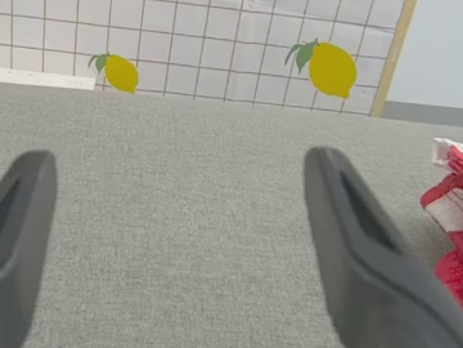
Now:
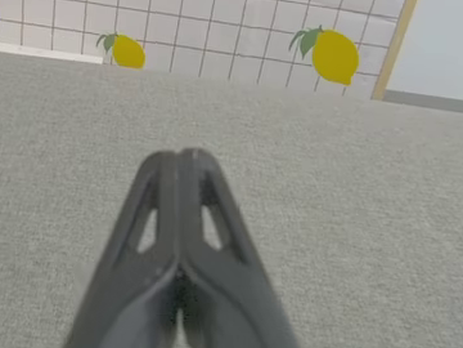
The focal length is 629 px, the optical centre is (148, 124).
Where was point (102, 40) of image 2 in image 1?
[94, 61]
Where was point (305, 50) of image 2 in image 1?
[301, 64]
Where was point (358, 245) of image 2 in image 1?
hidden
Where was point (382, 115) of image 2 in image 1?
[390, 135]
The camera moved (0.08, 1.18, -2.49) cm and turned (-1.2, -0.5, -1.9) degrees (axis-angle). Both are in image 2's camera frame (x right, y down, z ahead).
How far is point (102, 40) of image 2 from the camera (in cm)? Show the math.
In image 1: (94, 61)
Lens distortion: small
With the camera's turn undone = (94, 61) rotated by (1.2, 0.5, 1.9) degrees = (102, 46)
Parallax in y = 46 - 40 = 6 px, too small to triangulate
Estimated depth ≈ 101.4 cm
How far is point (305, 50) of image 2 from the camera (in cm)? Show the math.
In image 1: (301, 64)
Lens distortion: small
With the camera's turn undone = (301, 64) rotated by (1.2, 0.5, 1.9) degrees = (309, 56)
Parallax in y = 56 - 50 = 6 px, too small to triangulate
Estimated depth ≈ 101.1 cm
